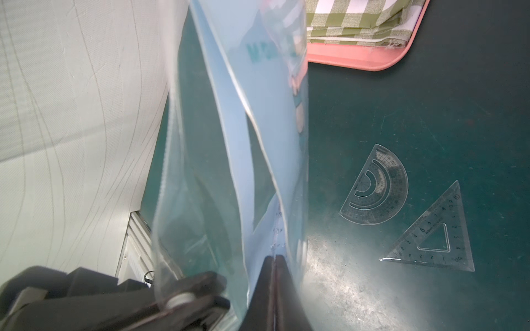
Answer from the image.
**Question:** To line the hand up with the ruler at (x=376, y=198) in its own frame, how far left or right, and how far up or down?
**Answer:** 5.2 inches right and 2.2 inches down

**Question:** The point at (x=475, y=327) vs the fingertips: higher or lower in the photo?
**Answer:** lower

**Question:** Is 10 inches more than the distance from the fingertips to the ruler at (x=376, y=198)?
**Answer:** yes

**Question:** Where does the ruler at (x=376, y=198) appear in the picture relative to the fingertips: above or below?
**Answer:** above

